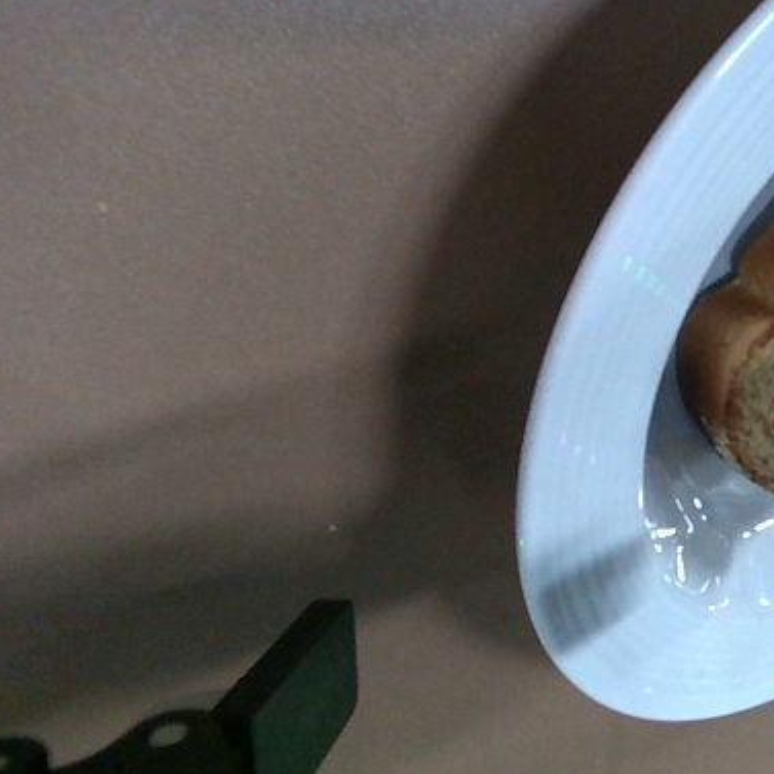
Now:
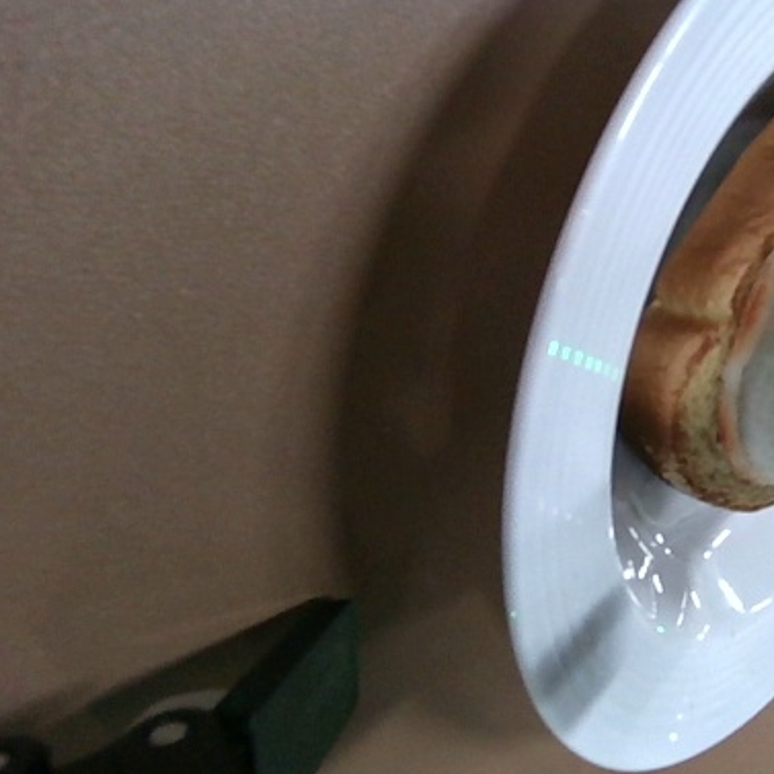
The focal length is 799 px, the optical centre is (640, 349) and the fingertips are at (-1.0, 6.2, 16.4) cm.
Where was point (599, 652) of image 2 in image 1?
[608, 596]
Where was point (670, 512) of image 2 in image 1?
[719, 485]
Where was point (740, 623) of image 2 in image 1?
[769, 609]
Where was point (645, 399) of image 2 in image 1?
[706, 371]
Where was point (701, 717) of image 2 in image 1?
[712, 686]
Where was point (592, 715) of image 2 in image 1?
[590, 652]
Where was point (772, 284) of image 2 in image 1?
out of view
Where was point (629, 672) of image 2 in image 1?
[637, 623]
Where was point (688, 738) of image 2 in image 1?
[695, 701]
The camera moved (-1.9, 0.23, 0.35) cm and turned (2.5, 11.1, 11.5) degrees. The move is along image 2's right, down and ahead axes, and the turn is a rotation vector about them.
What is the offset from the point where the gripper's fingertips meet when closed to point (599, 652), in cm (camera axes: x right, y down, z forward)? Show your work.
Same point in image 1: (608, 596)
Lens distortion: small
Corrected for the turn = (608, 596) rotated by (-2.5, -11.1, -11.5) degrees = (505, 658)
Disparity in x = 505 - 599 = -94 px
Pixels from centre = 505 - 640 = -135 px
Depth = (focal length * move right - pixels from centre * move ahead) / disparity = (799 * (-1.9) - (-135) * 0.35) / (-94) = (-1518.1 - (-47.25)) / (-94) = -1470.85 / (-94) = 15.6 cm
Right of the camera = (x - centre x) * depth / focal length = (599 - 640) * 15.6 / 799 = -0.8 cm
Down from the camera = (y - centre y) * depth / focal length = (652 - 349) * 15.6 / 799 = 5.9 cm
From the fingertips = (right, down, depth) - fingertips = (-0.8, 5.9, 15.6) - (-1.0, 6.2, 16.4) = (0.2, -0.3, -0.8) cm
Between the fingers? yes
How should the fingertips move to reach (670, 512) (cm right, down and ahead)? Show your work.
Same point in image 1: (719, 485)
Lens distortion: small
Corrected for the turn = (719, 485) rotated by (-2.5, -11.1, -11.5) degrees = (594, 517)
Disparity in x = 594 - 670 = -76 px
Pixels from centre = 594 - 640 = -46 px
Depth = (focal length * move right - pixels from centre * move ahead) / disparity = (799 * (-1.9) - (-46) * 0.35) / (-76) = (-1518.1 - (-16.1)) / (-76) = -1502 / (-76) = 19.8 cm
Right of the camera = (x - centre x) * depth / focal length = (670 - 640) * 19.8 / 799 = 0.7 cm
Down from the camera = (y - centre y) * depth / focal length = (512 - 349) * 19.8 / 799 = 4.0 cm
From the fingertips = (right, down, depth) - fingertips = (0.7, 4.0, 19.8) - (-1.0, 6.2, 16.4) = (1.7, -2.2, 3.4) cm
Between the fingers? no
